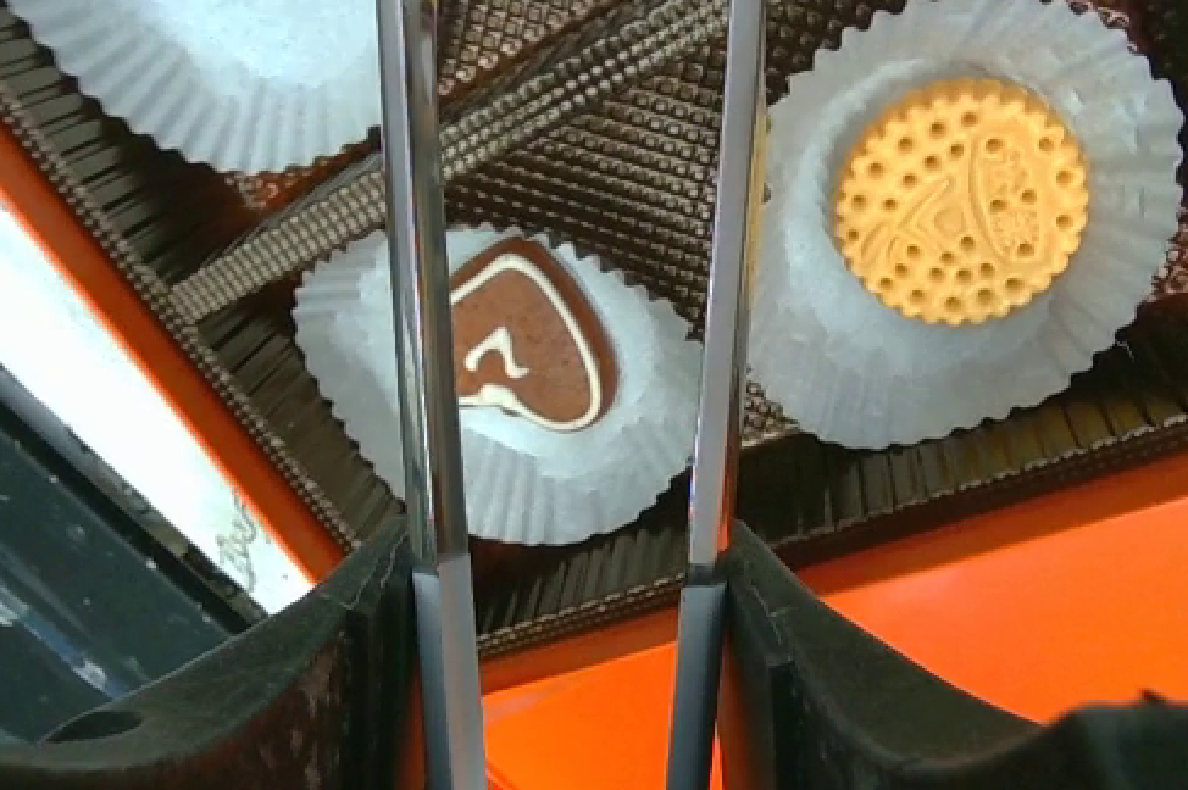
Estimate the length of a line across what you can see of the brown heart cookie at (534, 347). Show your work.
True size ≈ 4.3 cm
Edge pixels: (534, 242), (534, 420)
Size in the image = 420 - 242 = 178 px
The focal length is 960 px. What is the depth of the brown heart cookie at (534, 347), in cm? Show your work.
Depth = focal length * true size / size in the image = 960 * 4.3 / 178 = 23.2 cm
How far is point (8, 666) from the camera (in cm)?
34.2
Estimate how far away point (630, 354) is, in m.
0.224
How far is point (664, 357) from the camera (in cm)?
22.1
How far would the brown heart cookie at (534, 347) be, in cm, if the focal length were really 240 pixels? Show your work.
Depth = focal length * true size / size in the image = 240 * 4.3 / 178 = 5.8 cm
